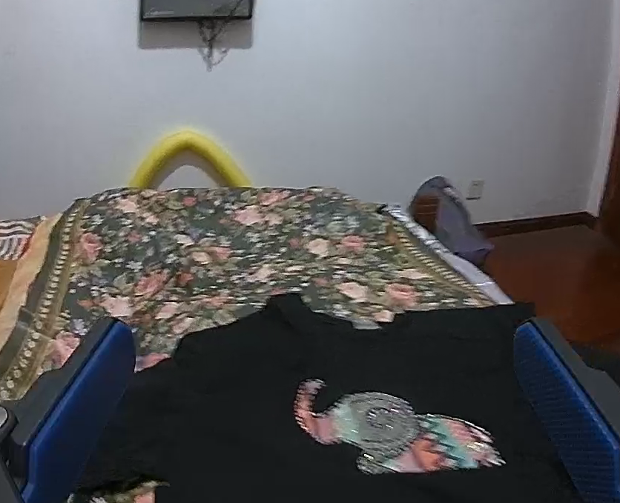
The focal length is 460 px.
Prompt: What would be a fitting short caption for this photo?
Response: Elephant shirt laid out on a floral bedspread

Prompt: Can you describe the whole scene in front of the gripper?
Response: A black shirt with a colorful elephant design lies spread on a bed with a floral cover, between two blue gripper fingers. Behind it is a pale wall with a curved yellow object in front of it and part of a dark screen with dangling cables above. A reddish-brown floor and a wall outlet are visible on the right.

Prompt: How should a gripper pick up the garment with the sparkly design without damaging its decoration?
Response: Pinch it gently by a plain fabric edge, such as a shoulder or hem, and avoid scraping the decorated area.

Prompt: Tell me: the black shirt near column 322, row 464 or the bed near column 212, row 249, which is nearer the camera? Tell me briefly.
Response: Closer: the black shirt

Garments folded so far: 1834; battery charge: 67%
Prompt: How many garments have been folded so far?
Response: 1834 garments

